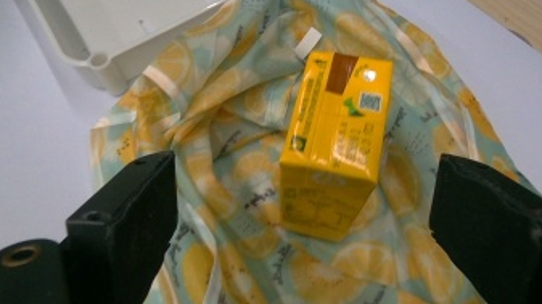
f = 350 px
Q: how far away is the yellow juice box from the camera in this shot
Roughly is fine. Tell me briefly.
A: Around 14 cm.
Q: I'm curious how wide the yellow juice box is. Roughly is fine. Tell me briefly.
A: Maybe 4 cm.
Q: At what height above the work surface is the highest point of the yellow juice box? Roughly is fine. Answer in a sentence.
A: Its top is 11 cm up.
